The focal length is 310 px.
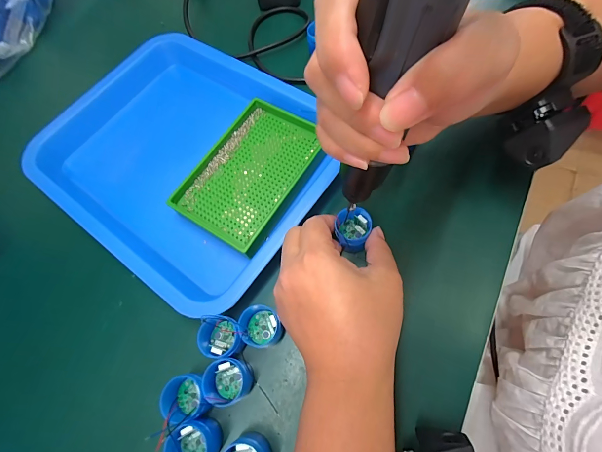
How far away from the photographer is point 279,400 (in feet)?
0.749

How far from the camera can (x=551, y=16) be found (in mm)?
188

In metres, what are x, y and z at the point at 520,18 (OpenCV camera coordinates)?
(0.136, -0.128, 0.192)

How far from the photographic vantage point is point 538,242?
1.061ft

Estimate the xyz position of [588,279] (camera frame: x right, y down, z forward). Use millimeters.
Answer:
(182, 34, 195)

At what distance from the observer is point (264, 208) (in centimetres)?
27.2

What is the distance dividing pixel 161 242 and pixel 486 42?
0.924 feet

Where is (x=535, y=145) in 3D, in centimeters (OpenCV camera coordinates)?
(16.2, -5.6, 21.3)

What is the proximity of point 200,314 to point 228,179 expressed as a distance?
0.405 ft

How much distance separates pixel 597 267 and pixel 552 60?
132 mm

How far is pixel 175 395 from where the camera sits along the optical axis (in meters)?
0.230

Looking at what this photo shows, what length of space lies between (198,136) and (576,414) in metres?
0.407

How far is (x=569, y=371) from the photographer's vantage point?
0.181m

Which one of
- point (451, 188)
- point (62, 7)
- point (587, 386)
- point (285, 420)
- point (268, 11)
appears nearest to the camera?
point (587, 386)

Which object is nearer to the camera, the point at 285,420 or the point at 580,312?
the point at 580,312

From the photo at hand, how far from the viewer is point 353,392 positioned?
173mm

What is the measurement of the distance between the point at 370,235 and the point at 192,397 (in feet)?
0.594

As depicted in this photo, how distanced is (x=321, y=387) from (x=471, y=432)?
0.196 m

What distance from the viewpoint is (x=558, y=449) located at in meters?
0.165

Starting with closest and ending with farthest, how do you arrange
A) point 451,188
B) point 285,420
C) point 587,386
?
point 587,386, point 285,420, point 451,188

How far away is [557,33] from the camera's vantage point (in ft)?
0.615

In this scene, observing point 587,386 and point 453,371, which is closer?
point 587,386
